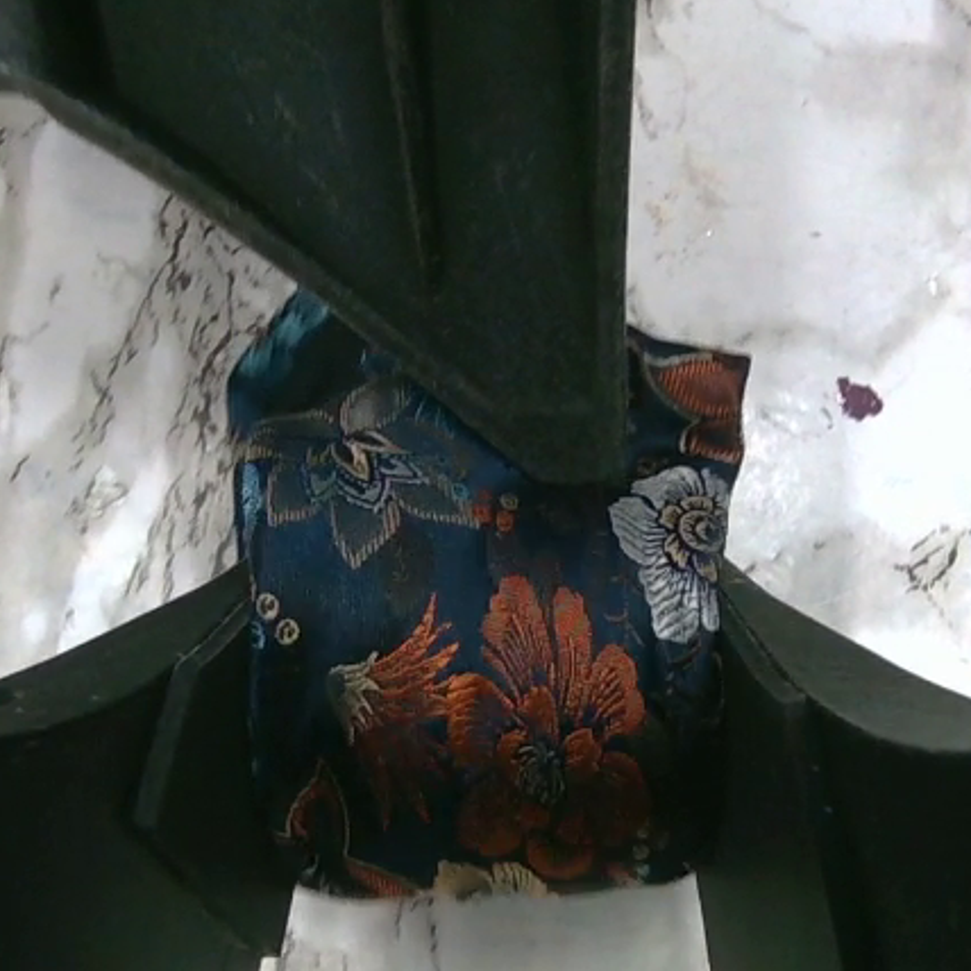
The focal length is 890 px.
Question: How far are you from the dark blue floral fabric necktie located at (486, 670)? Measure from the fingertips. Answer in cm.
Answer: 5.0

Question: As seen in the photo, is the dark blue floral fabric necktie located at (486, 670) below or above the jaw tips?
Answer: below

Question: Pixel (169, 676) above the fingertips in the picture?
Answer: no

